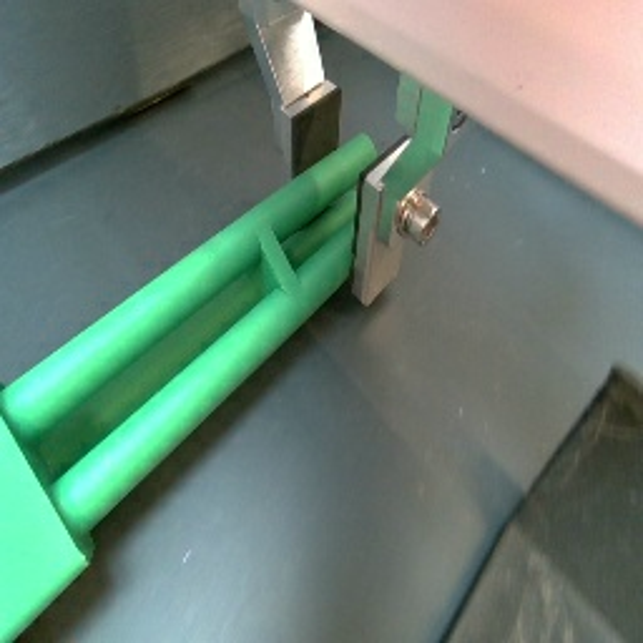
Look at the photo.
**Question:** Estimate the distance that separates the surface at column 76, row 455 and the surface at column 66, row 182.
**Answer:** Roughly 4.2 inches

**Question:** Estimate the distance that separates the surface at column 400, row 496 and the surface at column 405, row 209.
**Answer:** Roughly 2.6 inches

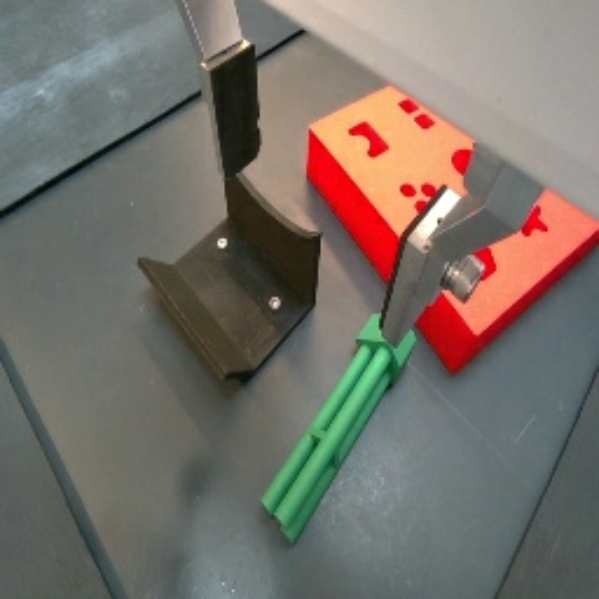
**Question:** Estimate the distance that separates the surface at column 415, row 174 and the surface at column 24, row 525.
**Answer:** Roughly 14.6 inches

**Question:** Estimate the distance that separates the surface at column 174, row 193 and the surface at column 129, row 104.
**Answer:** Roughly 4.6 inches

